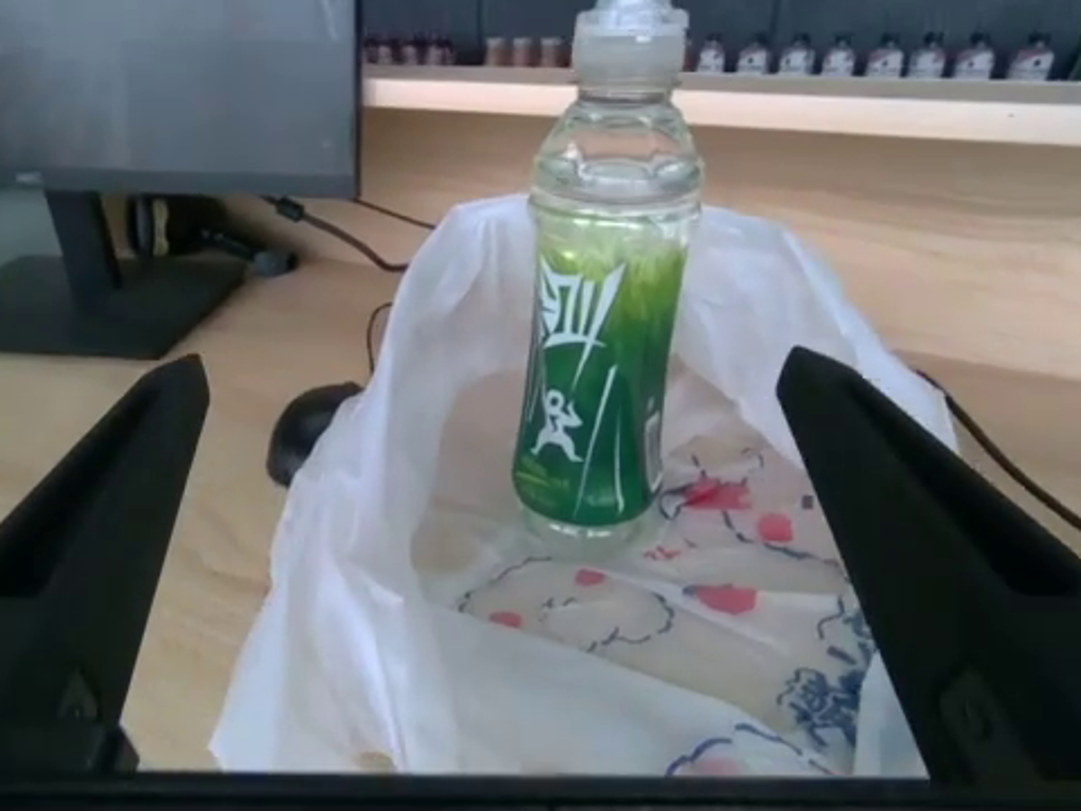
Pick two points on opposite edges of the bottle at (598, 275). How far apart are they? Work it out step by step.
Real span ≈ 5.5 cm
Edge pixels: (537, 270), (681, 282)
Apparent span = √((681 − 537)² + (282 − 270)²) = 144 px
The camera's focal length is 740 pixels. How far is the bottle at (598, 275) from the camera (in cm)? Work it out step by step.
Distance from the camera = focal length × real span / apparent span = 740 × 5.5 / 144 = 28.3 cm
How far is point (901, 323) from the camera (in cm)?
52.6
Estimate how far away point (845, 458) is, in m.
0.10
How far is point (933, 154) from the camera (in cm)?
47.4
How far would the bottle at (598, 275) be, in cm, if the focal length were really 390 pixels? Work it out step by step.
Distance from the camera = focal length × real span / apparent span = 390 × 5.5 / 144 = 14.9 cm
